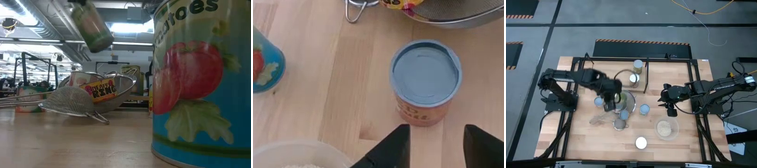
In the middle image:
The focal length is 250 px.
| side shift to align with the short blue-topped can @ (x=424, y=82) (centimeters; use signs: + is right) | -0.4 |
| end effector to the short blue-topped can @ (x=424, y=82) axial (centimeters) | 11.6 |
